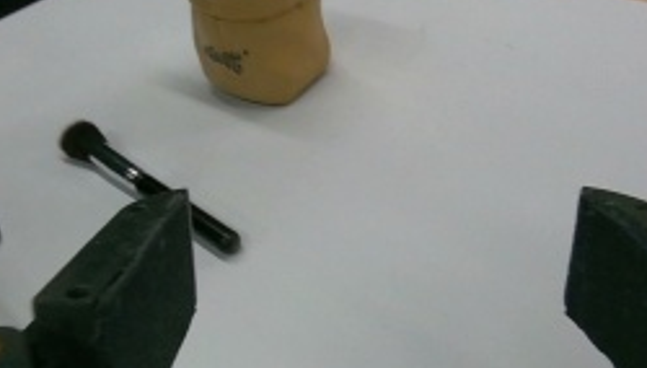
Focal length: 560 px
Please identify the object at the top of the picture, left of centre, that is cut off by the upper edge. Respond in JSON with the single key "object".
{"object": "tan container-like item with dark markings"}

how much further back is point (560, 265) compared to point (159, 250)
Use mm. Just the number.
146

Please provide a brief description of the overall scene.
The photograph shows a plain white surface on which a black makeup brush and a partly visible tan item with dark markings are resting. Two dark gripper fingers extend into the view from the lower left and lower right, with an open space between them.

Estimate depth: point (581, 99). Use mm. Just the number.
309

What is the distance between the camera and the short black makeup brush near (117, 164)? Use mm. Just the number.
309

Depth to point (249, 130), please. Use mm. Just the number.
332

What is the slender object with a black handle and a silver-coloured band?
A makeup brush

